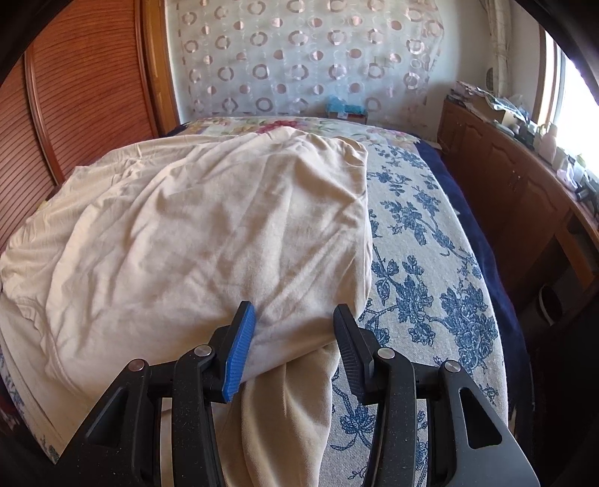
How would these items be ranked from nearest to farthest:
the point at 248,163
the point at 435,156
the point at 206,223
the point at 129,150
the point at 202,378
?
the point at 202,378, the point at 206,223, the point at 248,163, the point at 129,150, the point at 435,156

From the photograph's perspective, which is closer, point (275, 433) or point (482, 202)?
point (275, 433)

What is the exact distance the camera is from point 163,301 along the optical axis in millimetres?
123

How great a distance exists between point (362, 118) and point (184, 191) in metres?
1.696

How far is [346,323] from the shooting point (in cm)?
9.6

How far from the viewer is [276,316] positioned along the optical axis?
4.70 inches

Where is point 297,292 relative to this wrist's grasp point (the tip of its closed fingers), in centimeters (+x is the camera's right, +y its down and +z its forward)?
(0.2, -1.1, 0.0)

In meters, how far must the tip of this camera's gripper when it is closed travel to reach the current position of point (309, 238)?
0.051

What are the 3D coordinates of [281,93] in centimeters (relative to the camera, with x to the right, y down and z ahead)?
(-8.9, -129.6, 162.3)

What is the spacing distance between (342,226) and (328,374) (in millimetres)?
100

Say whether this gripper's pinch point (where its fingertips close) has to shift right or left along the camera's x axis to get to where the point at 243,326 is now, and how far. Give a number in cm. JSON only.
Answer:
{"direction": "left", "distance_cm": 2.2}

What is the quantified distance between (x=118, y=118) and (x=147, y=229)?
44.34 inches

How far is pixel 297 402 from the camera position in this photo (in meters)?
0.091

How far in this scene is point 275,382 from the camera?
9.7 centimetres

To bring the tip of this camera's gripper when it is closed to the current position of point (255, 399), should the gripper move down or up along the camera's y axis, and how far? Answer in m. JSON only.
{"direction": "down", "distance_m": 0.035}

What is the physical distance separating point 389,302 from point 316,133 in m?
1.054

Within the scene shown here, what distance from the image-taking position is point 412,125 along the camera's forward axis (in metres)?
1.568

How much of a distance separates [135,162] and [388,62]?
190.2 centimetres

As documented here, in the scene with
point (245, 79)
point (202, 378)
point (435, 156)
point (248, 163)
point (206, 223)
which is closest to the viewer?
point (202, 378)

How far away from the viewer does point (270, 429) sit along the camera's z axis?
0.081 m

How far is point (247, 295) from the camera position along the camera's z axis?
5.05 inches

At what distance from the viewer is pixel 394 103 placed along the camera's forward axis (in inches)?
58.09

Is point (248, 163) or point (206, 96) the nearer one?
point (248, 163)

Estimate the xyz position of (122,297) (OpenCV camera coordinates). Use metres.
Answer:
(-0.116, 0.034, 0.124)

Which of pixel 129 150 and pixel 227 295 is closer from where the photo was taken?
pixel 227 295

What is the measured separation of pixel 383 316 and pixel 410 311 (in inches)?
0.77

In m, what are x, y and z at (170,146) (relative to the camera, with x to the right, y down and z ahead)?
(-0.190, -0.158, 0.299)
